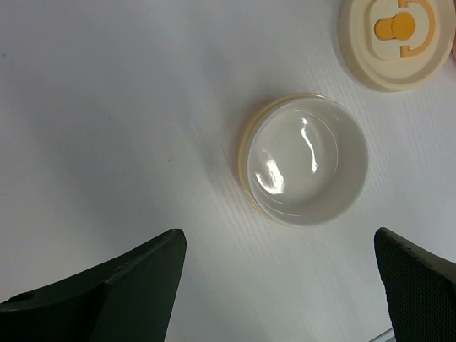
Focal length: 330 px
Q1. Would a small rightward shift of the gripper, as seen by the wrist camera, take it toward or away from the yellow knob?
A1. toward

Q2. To push the cream bowl located at column 302, row 152 off the farther of the photo's left and right edges, which side of it do I poke, left or right?
A2. right

Q3. Suppose a hand presses on the camera-view left side of the yellow knob and shoves it sideways; will the yellow knob go away from the gripper or toward the gripper?
A3. away from the gripper

